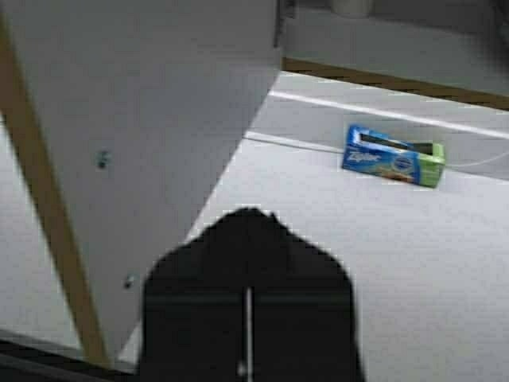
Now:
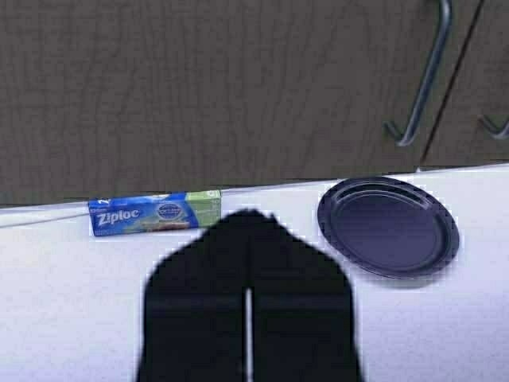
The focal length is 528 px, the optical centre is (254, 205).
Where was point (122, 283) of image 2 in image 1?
[356, 202]
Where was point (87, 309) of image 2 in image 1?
[330, 209]
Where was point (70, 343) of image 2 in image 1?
[317, 225]
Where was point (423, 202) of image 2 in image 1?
out of view
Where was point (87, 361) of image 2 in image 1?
[326, 238]
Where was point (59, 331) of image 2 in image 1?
[310, 216]
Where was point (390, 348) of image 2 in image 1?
out of view
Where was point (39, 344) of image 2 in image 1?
[297, 218]
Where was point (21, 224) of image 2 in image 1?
[293, 146]
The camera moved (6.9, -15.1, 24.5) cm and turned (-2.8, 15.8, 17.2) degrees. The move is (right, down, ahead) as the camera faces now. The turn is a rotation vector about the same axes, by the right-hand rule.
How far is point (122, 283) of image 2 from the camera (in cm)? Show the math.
Same point in image 1: (356, 202)
Lens distortion: small
Without the rotation = (356, 202) rotated by (2.8, -15.8, -17.2) degrees = (202, 169)
Shift in y = 169 - 283 = -114 px
Pixels from centre = 169 - 205 = -36 px
Depth = (focal length × move down - pixels from centre × move ahead) / shift = (528 × (-15.1) - (-36) × 24.5) / (-114) = (-7972.8 - (-882)) / (-114) = -7090.8 / (-114) = 62.2 cm
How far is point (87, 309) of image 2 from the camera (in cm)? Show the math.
Same point in image 1: (330, 209)
Lens distortion: small
Without the rotation = (330, 209) rotated by (2.8, -15.8, -17.2) degrees = (180, 183)
Shift in y = 183 - 309 = -126 px
Pixels from centre = 183 - 205 = -22 px
Depth = (focal length × move down - pixels from centre × move ahead) / shift = (528 × (-15.1) - (-22) × 24.5) / (-126) = (-7972.8 - (-539)) / (-126) = -7433.8 / (-126) = 59.0 cm
